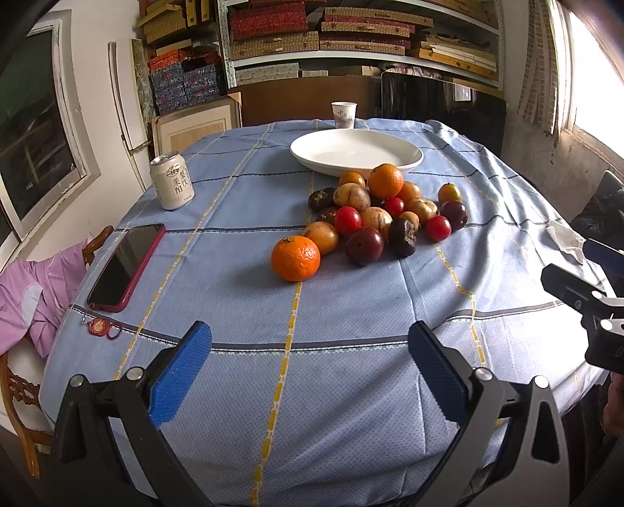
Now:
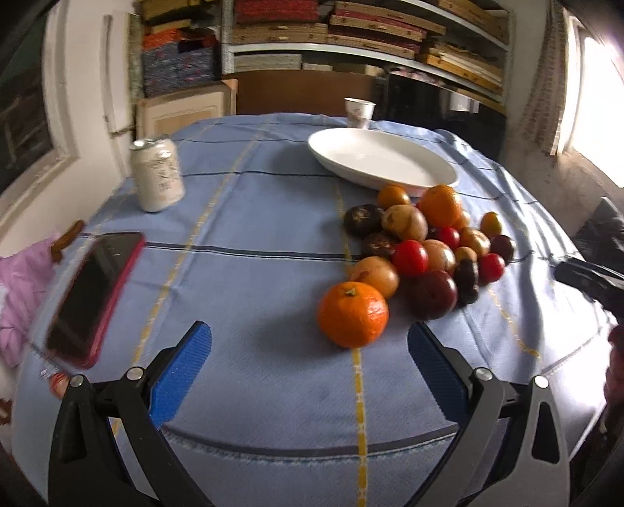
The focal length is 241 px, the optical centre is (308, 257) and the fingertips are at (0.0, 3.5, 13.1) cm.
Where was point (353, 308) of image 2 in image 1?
[288, 249]
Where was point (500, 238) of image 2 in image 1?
[452, 204]
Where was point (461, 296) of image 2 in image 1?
[396, 249]
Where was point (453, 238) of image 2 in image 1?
[399, 206]
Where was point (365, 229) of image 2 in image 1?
[322, 206]
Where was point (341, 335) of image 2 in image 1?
[283, 269]
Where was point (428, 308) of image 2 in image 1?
[358, 256]
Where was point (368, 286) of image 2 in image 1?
[305, 237]
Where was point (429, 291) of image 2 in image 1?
[357, 241]
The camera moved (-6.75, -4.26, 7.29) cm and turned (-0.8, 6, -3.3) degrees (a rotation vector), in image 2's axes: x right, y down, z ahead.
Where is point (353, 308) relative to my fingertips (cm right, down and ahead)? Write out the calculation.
In image 1: (288, 249)
Lens distortion: small
Corrected for the turn = (288, 249) rotated by (0.8, -6, 3.3) degrees = (263, 244)
Parallax in x = 263 − 353 = -90 px
Pixels from centre = 263 − 308 = -45 px
Depth = (focal length × move right − pixels from centre × move ahead) / parallax = (241 × (-6.75) − (-45) × 7.29) / (-90) = (-1626.75 − (-328.05)) / (-90) = -1298.7 / (-90) = 14.4 cm
Right of the camera ≈ 2.8 cm
Down from the camera ≈ 3.2 cm
From the fingertips = (right, down, depth) − fingertips = (2.8, 3.2, 14.4) − (0.0, 3.5, 13.1) = (2.8, -0.3, 1.3) cm
Between the fingers? maybe
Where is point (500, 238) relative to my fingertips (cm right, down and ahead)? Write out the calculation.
In image 1: (452, 204)
Lens distortion: too large to triangulate
Depth ≈ 21.8 cm
Right of the camera ≈ 22.9 cm
Down from the camera ≈ -2.3 cm
From the fingertips = (right, down, depth) − fingertips = (22.9, -2.3, 21.8) − (0.0, 3.5, 13.1) = (22.9, -5.8, 8.7) cm
Between the fingers? no
